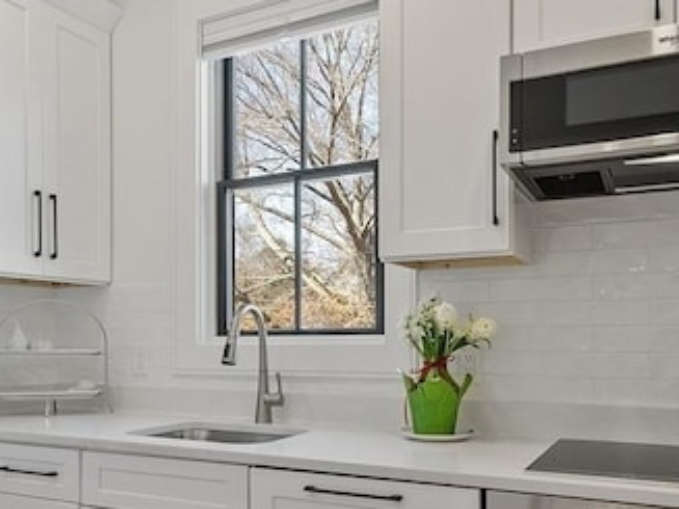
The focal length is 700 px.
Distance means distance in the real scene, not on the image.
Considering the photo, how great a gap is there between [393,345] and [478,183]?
684 millimetres

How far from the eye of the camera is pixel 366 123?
9.04 ft

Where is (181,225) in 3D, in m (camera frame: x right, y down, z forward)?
(-0.65, -0.11, 2.88)

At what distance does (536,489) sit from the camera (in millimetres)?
1482

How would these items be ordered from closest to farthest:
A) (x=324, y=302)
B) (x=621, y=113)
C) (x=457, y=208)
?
(x=621, y=113), (x=457, y=208), (x=324, y=302)

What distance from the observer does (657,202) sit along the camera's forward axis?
2043 millimetres

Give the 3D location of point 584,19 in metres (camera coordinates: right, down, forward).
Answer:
(0.62, -0.59, 1.86)

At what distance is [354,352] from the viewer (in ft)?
8.08

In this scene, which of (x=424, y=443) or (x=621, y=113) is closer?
(x=621, y=113)

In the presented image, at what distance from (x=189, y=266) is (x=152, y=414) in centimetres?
62

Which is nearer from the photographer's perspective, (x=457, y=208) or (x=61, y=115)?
(x=457, y=208)

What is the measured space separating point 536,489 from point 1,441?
176 cm

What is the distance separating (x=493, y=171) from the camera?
1956mm

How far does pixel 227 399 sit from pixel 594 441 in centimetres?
137

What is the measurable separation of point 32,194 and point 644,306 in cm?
223

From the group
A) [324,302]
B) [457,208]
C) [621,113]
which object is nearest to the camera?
[621,113]

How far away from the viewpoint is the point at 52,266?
9.15ft

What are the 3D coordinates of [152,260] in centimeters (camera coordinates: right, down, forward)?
(-79, 3, 296)

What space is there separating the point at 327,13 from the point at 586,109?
4.16 ft

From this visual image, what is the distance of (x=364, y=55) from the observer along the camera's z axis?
281 cm

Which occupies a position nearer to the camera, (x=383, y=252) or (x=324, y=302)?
(x=383, y=252)

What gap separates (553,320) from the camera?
2.14m

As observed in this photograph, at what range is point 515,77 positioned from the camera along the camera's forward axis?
1810 mm
